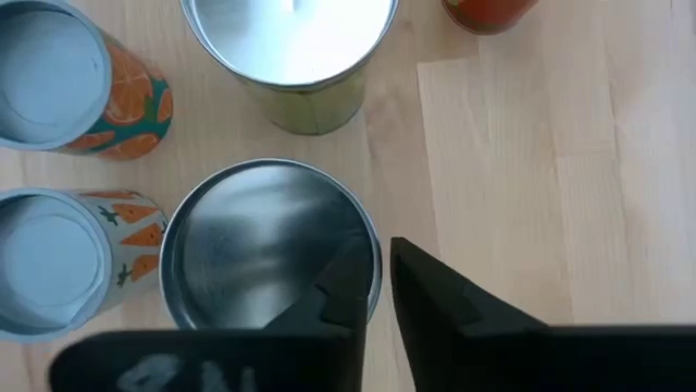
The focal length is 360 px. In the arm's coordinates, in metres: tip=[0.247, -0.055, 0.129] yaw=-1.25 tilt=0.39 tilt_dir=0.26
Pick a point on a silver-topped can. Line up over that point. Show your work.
Silver-topped can: at (262, 245)
Where the gripper would land: (355, 226)
Error right in the picture: about -0.037 m
Error up in the picture: about 0.003 m
Picture right, in the arm's axes = (cos(yaw), sin(yaw)) = (cos(-1.25), sin(-1.25)) = (0.315, -0.949)
Picture up, in the arm's axes = (-sin(yaw), cos(yaw)) = (0.949, 0.315)
Move = error right * picture right + error up * picture up = -0.037 * (0.315, -0.949) + 0.003 * (0.949, 0.315) = (-0.009, 0.036) m
Target = tip + move = (0.247, -0.055) + (-0.009, 0.036) = (0.238, -0.019) m
Length of the move = sqrt((-0.009)^2 + 0.036^2) = 0.037 m
Lined up already (within 0.02 m)? 0.037 >= 0.02, so no
